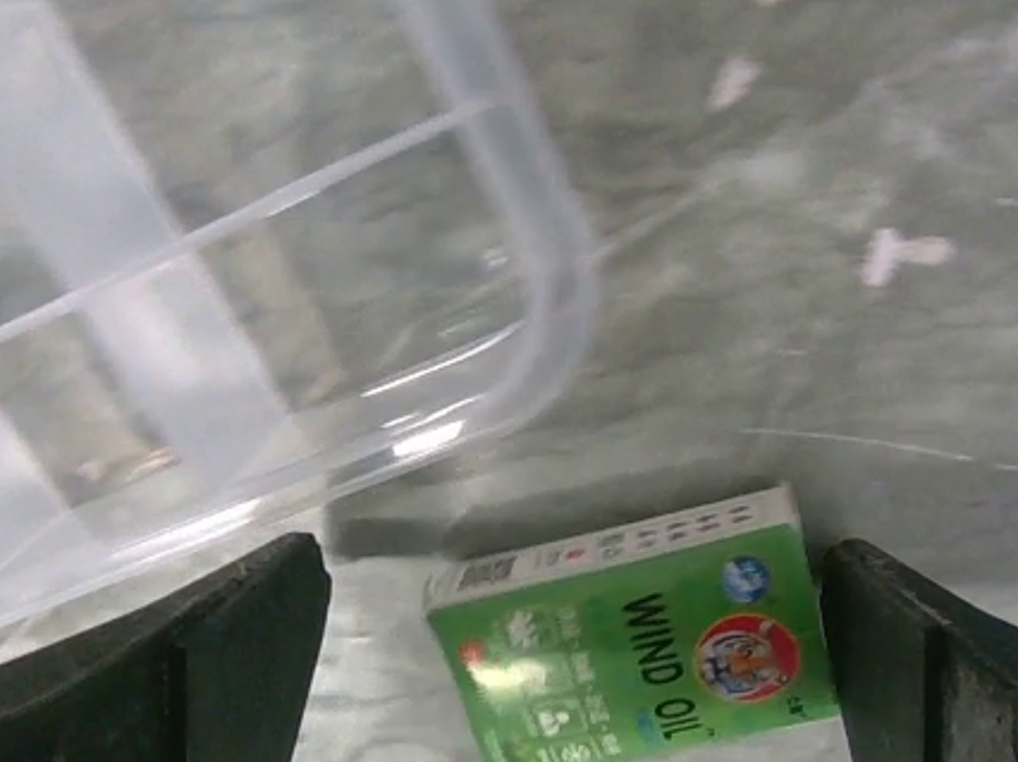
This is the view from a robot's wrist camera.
### Depth reading at the green box at column 655, row 636? Reply in plain English.
From where the picture was taken, the green box at column 655, row 636 is about 5.3 inches away.

### How long is the green box at column 655, row 636, measured along its longest visible side? Reply in plain English.
The physical length of the green box at column 655, row 636 comes to roughly 2.1 inches.

### the green box at column 655, row 636 how wide
Reply in plain English.
The width across the green box at column 655, row 636 works out to 1.3 inches.

